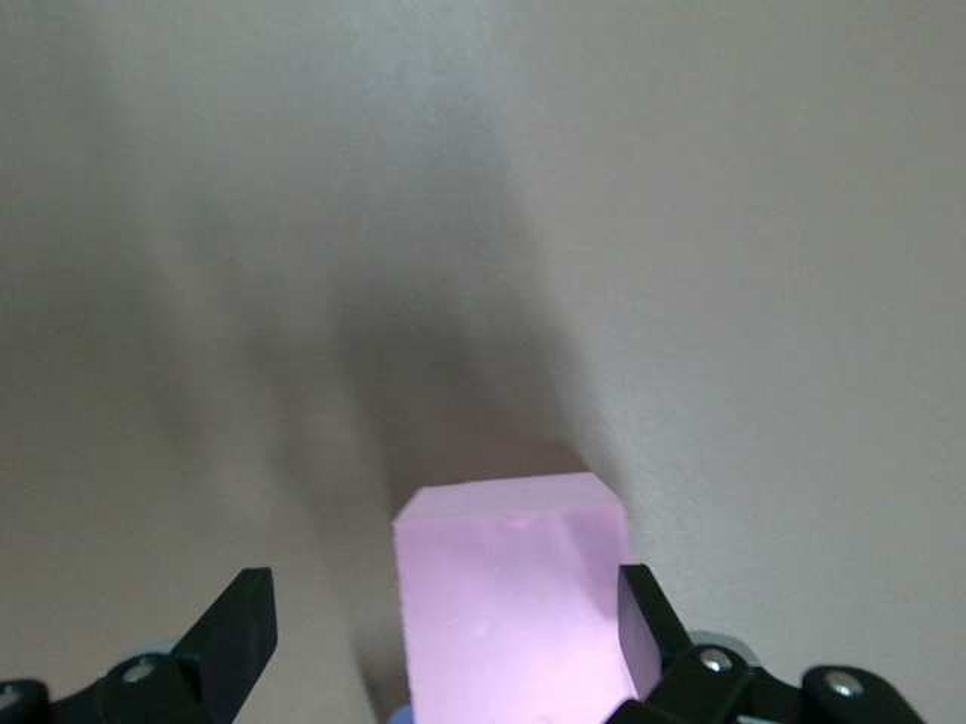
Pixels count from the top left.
camera depth of the pink block located at column 513, row 596 (cm) ... 15.3
the pink block located at column 513, row 596 L-R distance from jaws (cm; positive means right) ... +1.8
